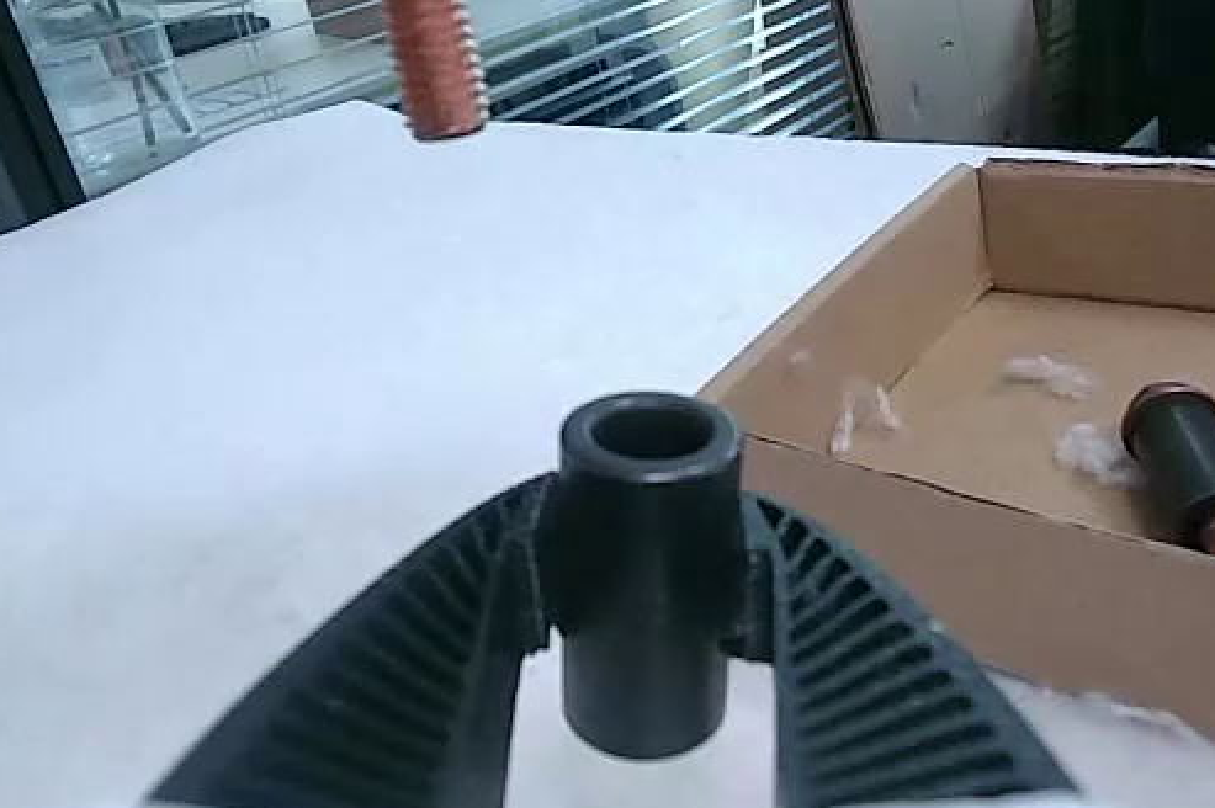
**What gripper opening do I need for the black sleeve in inches?**
0.9 inches.

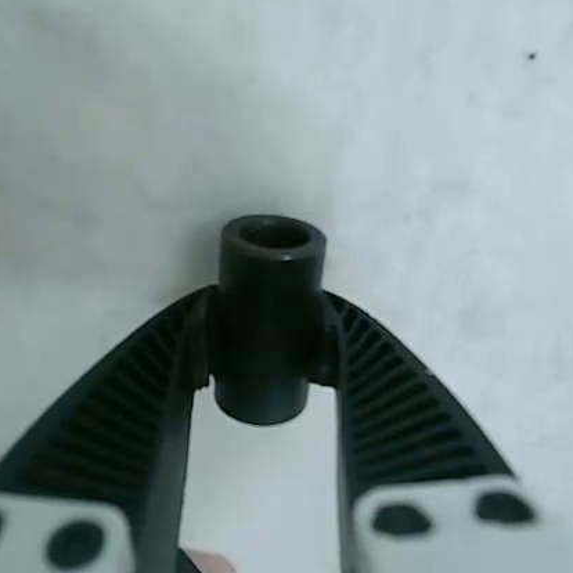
**What gripper opening do I need for the held sleeve?
A: 0.9 inches B: 0.4 inches**
A: 0.9 inches

